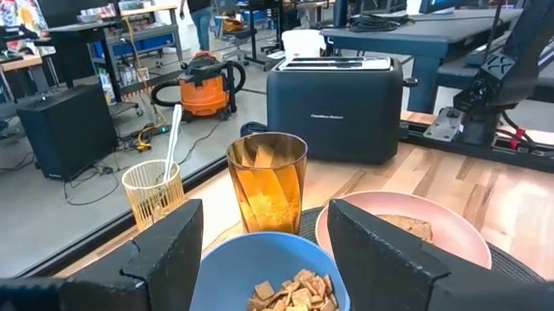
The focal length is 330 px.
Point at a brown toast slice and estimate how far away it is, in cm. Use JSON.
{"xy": [417, 223], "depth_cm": 44.5}
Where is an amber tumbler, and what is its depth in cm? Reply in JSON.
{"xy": [266, 154], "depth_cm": 40.3}
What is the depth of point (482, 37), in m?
1.008
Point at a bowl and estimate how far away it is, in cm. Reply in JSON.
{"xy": [266, 256], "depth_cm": 36.8}
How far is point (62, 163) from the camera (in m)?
2.374
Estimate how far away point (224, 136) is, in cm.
286.7
